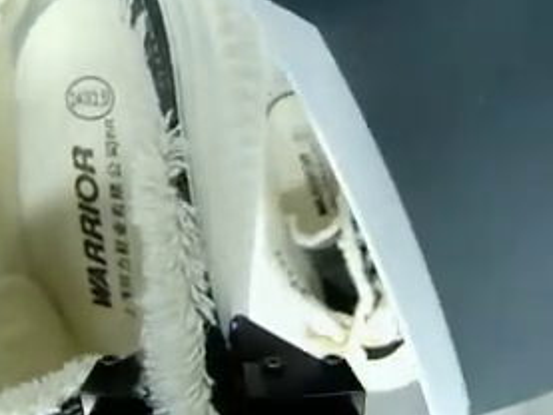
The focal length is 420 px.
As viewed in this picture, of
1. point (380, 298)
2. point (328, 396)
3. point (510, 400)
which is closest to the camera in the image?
point (328, 396)

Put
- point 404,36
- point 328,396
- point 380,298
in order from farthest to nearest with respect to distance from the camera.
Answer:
point 404,36 > point 380,298 > point 328,396

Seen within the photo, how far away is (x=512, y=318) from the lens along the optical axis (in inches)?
12.62

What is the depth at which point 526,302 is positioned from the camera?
1.029ft

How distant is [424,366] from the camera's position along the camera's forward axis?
0.704 ft

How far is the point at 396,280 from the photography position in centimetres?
22.3

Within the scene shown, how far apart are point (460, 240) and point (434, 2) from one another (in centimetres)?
18.9

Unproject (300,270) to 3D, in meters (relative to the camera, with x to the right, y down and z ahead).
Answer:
(0.017, 0.044, 0.293)

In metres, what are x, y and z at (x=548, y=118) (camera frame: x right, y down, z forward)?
(0.215, -0.063, 0.276)

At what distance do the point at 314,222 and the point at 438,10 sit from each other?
0.194 meters

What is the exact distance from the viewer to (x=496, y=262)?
317mm

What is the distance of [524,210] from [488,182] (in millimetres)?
40

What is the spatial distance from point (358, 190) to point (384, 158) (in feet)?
0.425

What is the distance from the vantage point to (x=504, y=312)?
32.2 centimetres

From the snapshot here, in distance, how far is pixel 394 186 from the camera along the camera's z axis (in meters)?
0.333

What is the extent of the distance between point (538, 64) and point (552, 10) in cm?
4.6

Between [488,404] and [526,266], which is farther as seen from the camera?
[488,404]

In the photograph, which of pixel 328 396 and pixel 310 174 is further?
pixel 310 174

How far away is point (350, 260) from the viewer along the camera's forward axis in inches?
9.72

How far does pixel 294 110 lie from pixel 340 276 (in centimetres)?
12.7

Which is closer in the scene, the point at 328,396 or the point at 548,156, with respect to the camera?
the point at 328,396

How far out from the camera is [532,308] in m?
0.312

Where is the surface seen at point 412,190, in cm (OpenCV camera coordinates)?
(11.0, -1.2, 33.0)
